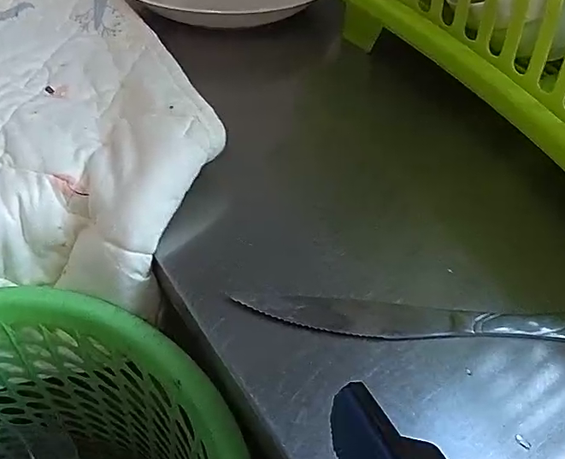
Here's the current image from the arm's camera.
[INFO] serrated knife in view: yes
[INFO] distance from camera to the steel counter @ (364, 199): 11.6 inches
